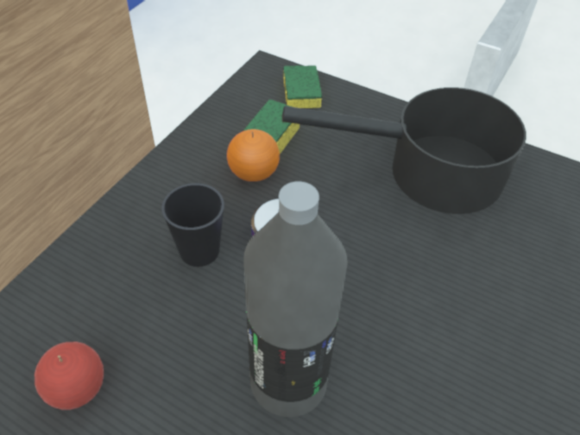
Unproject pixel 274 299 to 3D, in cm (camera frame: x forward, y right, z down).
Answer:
(47.9, -1.3, 6.7)

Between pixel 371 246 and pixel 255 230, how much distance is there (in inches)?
6.35

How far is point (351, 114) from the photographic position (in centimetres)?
99.1

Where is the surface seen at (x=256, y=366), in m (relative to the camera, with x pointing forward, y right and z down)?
(0.596, -0.034, 0.150)

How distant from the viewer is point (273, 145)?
0.850m

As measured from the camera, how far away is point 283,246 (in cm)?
46.0

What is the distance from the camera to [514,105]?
2406mm

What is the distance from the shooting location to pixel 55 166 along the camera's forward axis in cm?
122.6

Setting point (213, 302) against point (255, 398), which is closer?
point (255, 398)

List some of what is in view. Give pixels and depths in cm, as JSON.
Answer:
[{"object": "pot", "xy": [447, 137], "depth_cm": 95.2}, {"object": "cup", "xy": [193, 213], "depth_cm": 78.2}, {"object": "bottle", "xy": [293, 303], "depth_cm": 47.6}, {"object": "sponge", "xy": [302, 86], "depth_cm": 99.6}]

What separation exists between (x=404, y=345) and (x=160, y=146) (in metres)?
0.484

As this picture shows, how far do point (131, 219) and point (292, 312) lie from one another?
0.418 meters

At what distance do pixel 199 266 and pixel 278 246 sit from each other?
0.337 m

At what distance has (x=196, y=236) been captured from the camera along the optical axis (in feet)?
2.353

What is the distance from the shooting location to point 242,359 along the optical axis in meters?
0.695

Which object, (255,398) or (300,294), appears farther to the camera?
(255,398)

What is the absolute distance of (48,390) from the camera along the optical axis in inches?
23.85

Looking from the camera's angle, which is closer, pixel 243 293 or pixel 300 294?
pixel 300 294
